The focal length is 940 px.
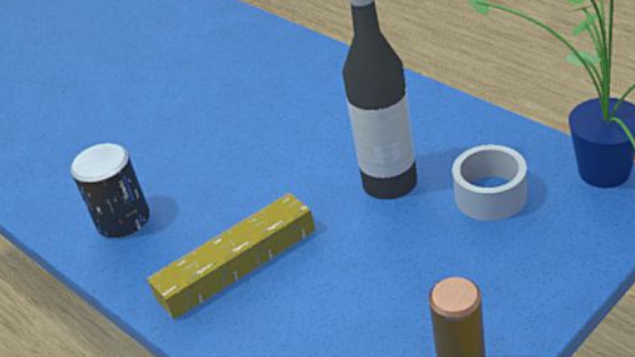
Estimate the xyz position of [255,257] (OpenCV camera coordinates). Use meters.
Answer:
(-0.077, 0.098, 1.181)

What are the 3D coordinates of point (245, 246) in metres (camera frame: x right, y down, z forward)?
(-0.088, 0.083, 1.170)

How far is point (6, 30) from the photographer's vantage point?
1.76 meters

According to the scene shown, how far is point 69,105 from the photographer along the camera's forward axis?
154.0cm

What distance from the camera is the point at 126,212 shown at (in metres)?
1.25

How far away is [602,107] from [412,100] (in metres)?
0.33

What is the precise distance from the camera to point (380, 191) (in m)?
1.24

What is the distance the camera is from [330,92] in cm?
145.5

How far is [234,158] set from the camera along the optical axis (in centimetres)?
136.9

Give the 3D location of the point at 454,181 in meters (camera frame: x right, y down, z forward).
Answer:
(0.175, 0.003, 1.189)

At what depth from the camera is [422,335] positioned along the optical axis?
41.96 inches

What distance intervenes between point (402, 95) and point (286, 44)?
0.47 meters

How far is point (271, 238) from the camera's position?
1183 millimetres

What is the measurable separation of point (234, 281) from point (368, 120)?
260mm

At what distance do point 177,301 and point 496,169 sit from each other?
0.45 meters

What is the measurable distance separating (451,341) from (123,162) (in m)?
0.51

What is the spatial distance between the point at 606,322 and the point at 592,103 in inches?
33.91

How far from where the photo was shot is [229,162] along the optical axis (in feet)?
4.47
